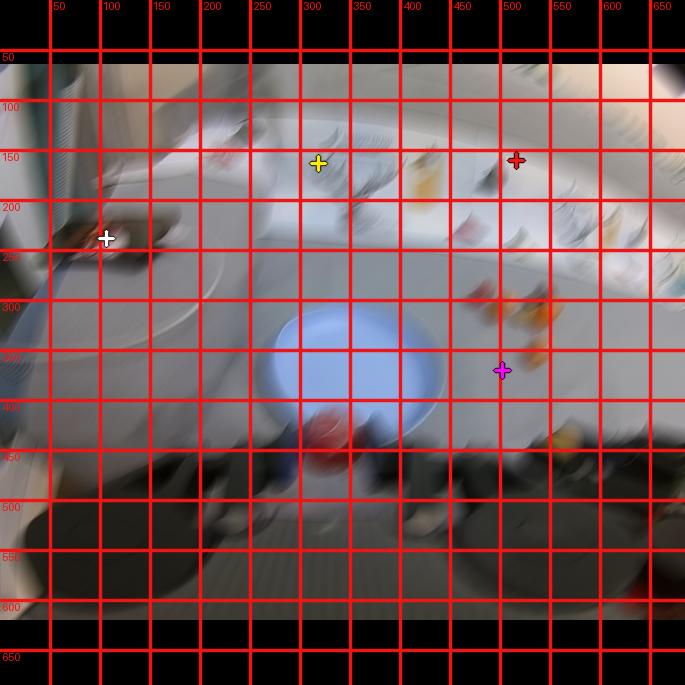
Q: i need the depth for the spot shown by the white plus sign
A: 247 mm.
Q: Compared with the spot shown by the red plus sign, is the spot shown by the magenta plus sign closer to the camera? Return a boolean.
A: True
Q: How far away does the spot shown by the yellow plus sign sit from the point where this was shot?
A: 588 mm.
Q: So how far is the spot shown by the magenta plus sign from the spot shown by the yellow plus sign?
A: 535 mm.
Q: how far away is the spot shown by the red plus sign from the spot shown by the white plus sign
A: 811 mm.
